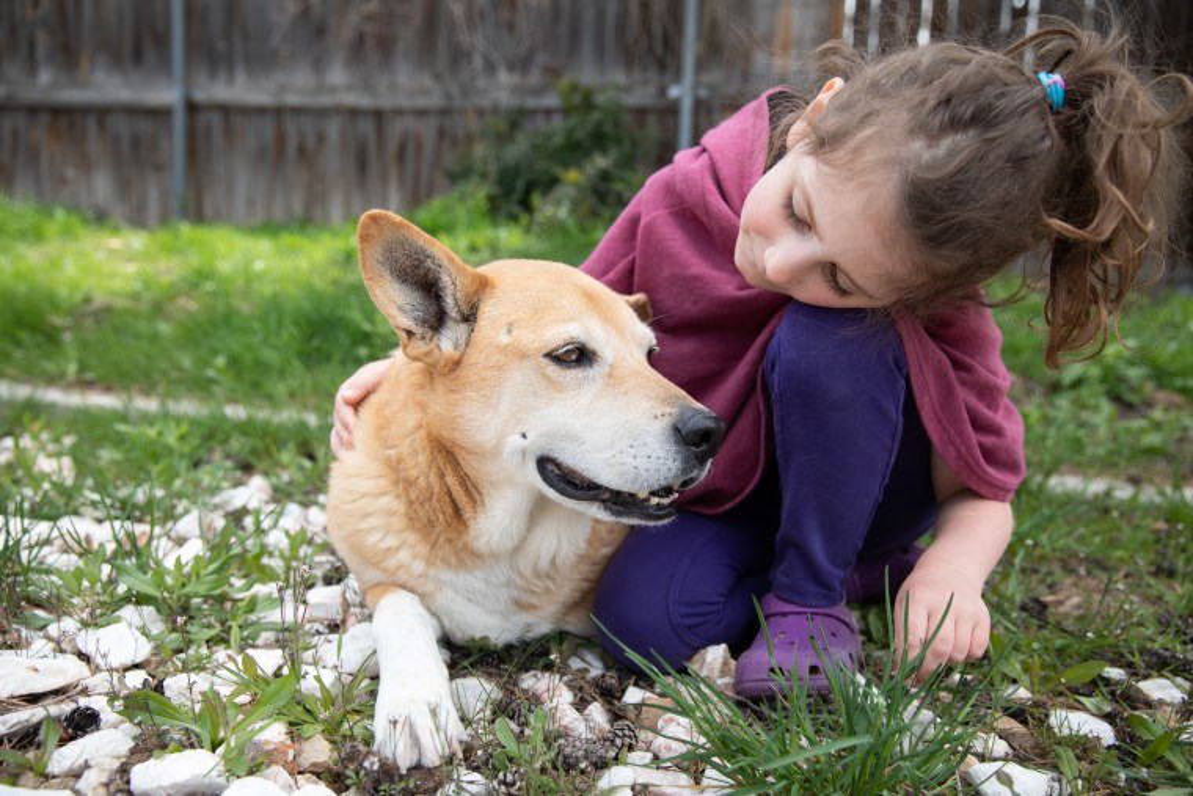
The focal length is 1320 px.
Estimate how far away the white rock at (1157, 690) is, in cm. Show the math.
Opposite edges: (1133, 686), (1188, 692)
Physical span ≈ 3.7 cm
Apparent span = √((1188 - 1133)² + (692 - 686)²) = 55 px
Distance from the camera = focal length · physical span / apparent span = 1320 · 3.7 / 55 = 88.8 cm
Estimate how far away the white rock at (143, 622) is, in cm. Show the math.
Opposite edges: (123, 606), (164, 630)
Physical span ≈ 3.3 cm
Apparent span = √((164 - 123)² + (630 - 606)²) = 48 px
Distance from the camera = focal length · physical span / apparent span = 1320 · 3.3 / 48 = 90.8 cm
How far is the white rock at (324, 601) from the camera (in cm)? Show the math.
Opposite edges: (305, 599), (342, 599)
Physical span ≈ 2.7 cm
Apparent span = 342 - 305 = 37 px
Distance from the camera = focal length · physical span / apparent span = 1320 · 2.7 / 37 = 96.3 cm
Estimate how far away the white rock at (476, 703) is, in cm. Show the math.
Opposite edges: (452, 696), (502, 696)
Physical span ≈ 3.2 cm
Apparent span = 502 - 452 = 50 px
Distance from the camera = focal length · physical span / apparent span = 1320 · 3.2 / 50 = 84.5 cm
